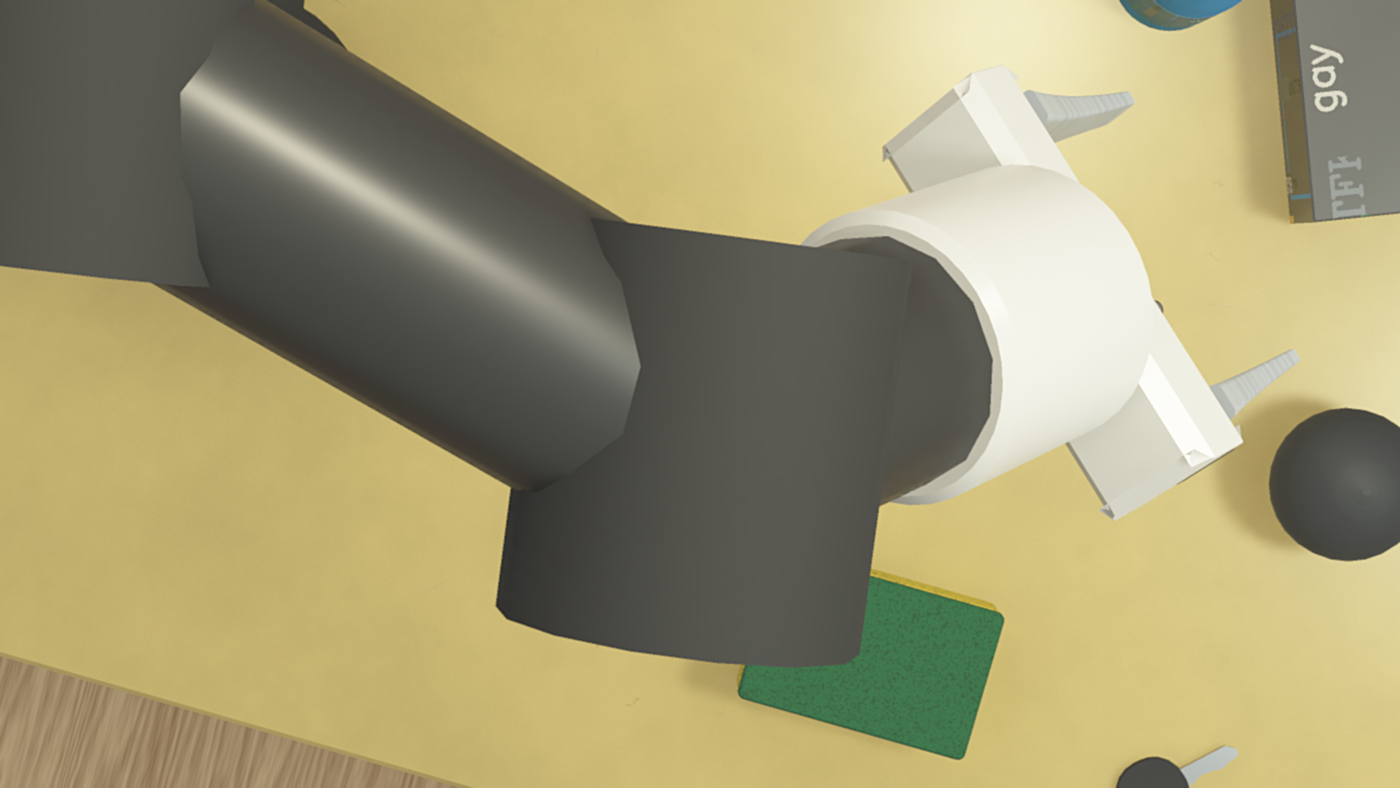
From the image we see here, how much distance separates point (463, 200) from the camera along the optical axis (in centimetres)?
52.8

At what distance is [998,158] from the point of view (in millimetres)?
675

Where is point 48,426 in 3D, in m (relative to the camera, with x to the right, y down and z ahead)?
(-0.248, 0.012, 0.995)

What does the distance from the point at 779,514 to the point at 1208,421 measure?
0.562 ft

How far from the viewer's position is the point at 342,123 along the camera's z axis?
520 millimetres

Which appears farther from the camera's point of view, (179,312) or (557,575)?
(179,312)

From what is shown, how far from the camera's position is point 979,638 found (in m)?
0.965

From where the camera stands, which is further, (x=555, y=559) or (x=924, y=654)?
(x=924, y=654)

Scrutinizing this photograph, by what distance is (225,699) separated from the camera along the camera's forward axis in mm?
1000

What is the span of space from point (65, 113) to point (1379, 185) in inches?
23.10

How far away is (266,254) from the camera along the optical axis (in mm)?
519

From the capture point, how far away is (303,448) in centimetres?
99.5

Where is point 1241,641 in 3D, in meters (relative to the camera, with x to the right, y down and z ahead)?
(0.207, 0.094, 0.998)

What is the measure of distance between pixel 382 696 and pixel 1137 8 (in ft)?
1.261

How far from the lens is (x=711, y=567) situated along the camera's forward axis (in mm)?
537

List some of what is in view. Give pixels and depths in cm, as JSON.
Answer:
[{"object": "ball", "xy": [1339, 484], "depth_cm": 94.0}]

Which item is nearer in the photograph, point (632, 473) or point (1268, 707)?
point (632, 473)

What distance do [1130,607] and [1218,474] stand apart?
0.199ft
